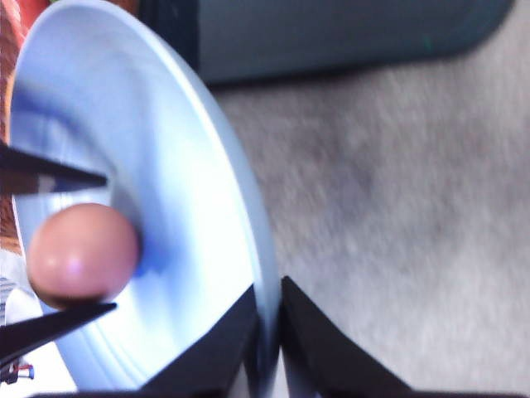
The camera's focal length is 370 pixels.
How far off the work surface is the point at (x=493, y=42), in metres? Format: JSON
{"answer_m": 0.000}
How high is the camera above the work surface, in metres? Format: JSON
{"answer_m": 0.181}
